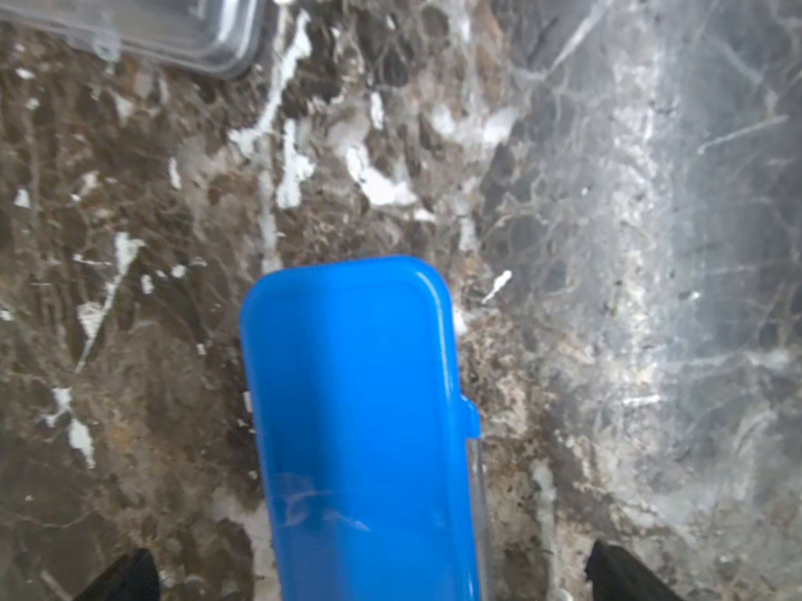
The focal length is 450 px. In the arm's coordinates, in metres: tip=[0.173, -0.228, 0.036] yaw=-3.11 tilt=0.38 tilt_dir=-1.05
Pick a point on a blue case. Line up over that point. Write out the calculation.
Blue case: at (362, 473)
Where the gripper would land: (380, 547)
Gap right in the image ≈ -0.003 m
Gap up in the image ≈ 0.017 m
Image right, in the arm's axes = (cos(yaw), sin(yaw)) = (cos(-3.11), sin(-3.11)) = (-1.000, -0.032)
Image up, in the arm's axes = (-sin(yaw), cos(yaw)) = (0.032, -1.000)
Move = gap right * image right + gap up * image up = -0.003 * (-1.000, -0.032) + 0.017 * (0.032, -1.000) = (0.004, -0.017) m
Target = tip + move = (0.173, -0.228) + (0.004, -0.017) = (0.177, -0.245) m
Length of the move = sqrt(0.004^2 + (-0.017)^2) = 0.017 m
Already lined up (within 0.02 m)? 0.017 < 0.02, so yes
